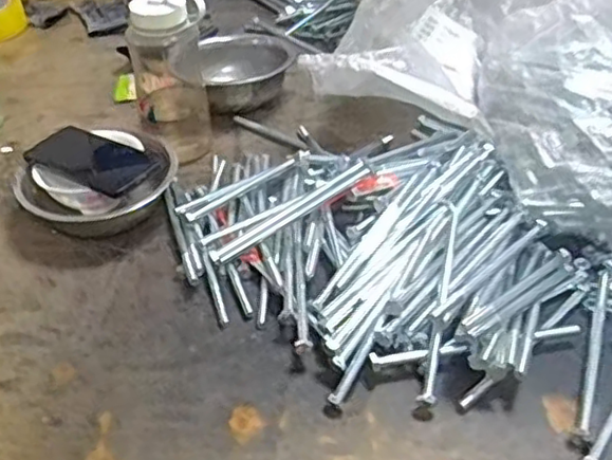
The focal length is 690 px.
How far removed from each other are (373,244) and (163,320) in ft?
0.740

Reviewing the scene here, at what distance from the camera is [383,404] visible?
607mm

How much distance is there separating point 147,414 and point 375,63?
479mm

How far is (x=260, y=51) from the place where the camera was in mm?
1067

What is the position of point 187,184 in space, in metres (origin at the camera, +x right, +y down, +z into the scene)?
(-0.151, -0.057, 0.866)

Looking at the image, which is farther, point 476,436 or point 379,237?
point 379,237

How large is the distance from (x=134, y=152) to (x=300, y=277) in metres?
0.256

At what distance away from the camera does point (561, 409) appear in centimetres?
60.2

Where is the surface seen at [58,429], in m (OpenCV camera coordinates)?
(-0.215, 0.174, 0.579)

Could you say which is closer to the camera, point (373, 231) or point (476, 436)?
point (476, 436)

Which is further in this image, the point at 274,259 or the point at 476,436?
the point at 274,259

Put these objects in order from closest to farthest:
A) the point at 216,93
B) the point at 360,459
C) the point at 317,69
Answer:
the point at 360,459 < the point at 317,69 < the point at 216,93

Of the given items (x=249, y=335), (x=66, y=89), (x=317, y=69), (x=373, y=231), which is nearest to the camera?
(x=249, y=335)

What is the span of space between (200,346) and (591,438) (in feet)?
1.103

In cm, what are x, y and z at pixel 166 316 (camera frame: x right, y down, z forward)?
(-14.1, 8.7, 68.2)

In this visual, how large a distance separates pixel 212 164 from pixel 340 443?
0.433 meters

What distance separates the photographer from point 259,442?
1.880 feet

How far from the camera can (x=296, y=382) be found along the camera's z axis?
62.3 cm

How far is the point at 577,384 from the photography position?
625 millimetres

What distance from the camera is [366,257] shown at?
0.704 metres

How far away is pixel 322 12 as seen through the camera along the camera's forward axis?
1166mm

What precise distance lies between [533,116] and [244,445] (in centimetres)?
46.6

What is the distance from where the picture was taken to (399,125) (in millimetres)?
954
